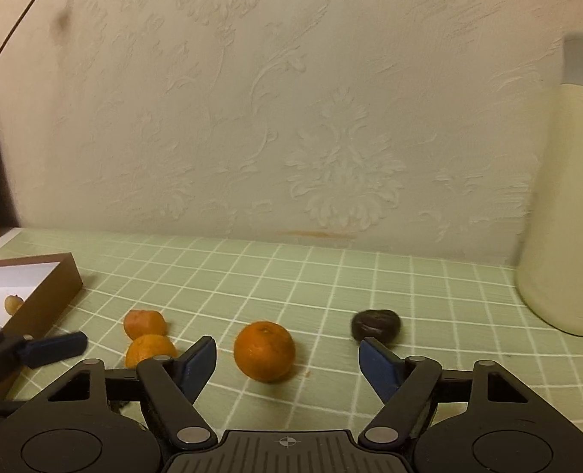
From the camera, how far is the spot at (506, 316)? 24.4 cm
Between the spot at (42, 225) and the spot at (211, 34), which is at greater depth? the spot at (42, 225)
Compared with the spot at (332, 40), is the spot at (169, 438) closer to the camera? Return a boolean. true
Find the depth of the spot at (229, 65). 33.8 cm
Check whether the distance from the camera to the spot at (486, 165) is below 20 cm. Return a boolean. false
